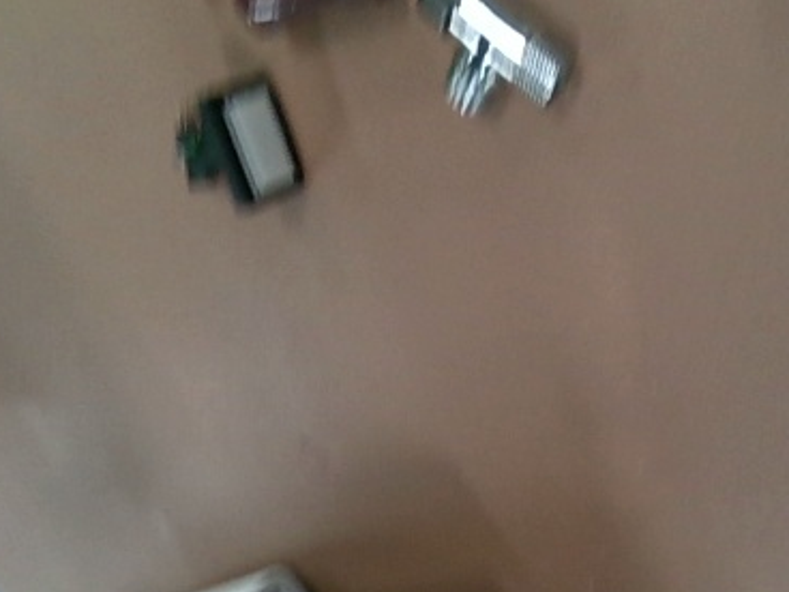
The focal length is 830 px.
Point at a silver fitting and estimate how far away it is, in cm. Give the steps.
Pixel: (464, 3)
Edge pixels: (448, 76), (516, 10)
Apparent span = √((516 − 448)² + (76 − 10)²) = 95 px
True span ≈ 3.4 cm
Depth = focal length × true span / apparent span = 830 × 3.4 / 95 = 29.7 cm
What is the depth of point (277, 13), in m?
0.313
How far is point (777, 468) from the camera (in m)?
0.343
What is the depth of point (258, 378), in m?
0.473
